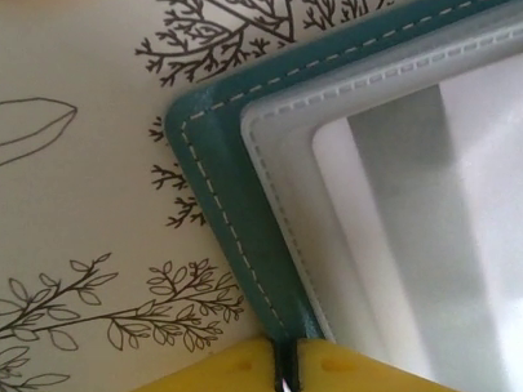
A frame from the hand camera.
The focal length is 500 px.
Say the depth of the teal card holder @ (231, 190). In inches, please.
3.1 inches
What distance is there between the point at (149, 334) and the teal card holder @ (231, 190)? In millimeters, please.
29 millimeters
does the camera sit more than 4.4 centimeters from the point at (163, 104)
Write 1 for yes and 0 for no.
1
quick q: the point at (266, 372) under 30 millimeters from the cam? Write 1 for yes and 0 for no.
0
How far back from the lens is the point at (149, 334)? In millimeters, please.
86 millimeters
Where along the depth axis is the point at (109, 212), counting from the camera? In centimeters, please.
7.6 centimeters
